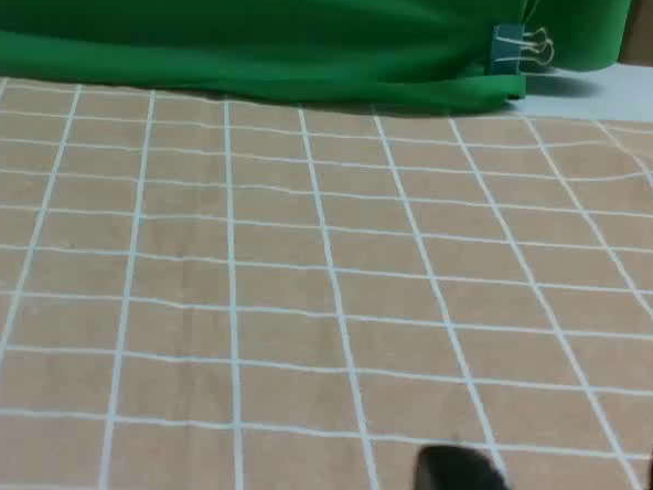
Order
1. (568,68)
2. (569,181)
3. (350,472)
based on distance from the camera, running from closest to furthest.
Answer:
(350,472)
(569,181)
(568,68)

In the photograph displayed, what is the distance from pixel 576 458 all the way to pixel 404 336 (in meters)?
0.087

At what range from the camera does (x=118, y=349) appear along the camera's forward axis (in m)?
0.399

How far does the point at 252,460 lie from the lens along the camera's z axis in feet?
1.175

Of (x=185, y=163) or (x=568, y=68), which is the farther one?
(x=568, y=68)

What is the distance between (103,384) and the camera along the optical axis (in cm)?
37.9

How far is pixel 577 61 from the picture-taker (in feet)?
2.358

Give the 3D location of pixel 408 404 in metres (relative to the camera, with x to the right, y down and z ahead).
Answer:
(0.032, 0.062, 0.400)

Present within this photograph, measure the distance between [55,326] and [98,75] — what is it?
270 mm

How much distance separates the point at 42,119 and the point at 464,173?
0.241 meters

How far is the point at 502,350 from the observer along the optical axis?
44.0cm

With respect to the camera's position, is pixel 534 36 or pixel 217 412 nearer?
pixel 217 412

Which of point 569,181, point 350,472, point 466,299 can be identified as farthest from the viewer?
point 569,181

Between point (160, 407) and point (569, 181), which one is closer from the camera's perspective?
point (160, 407)

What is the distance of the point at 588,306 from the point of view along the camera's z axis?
481mm

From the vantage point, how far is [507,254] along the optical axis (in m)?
0.509

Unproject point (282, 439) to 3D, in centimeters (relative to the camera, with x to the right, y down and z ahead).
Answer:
(-1.6, 7.2, 37.1)

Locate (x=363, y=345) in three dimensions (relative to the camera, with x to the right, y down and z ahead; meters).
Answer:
(0.015, 0.043, 0.428)

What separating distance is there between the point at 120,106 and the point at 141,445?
282 millimetres

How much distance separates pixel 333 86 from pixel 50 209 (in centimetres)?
23.6

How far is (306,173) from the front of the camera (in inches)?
21.70

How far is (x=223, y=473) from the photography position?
1.149 feet

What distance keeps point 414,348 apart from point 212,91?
0.276 metres
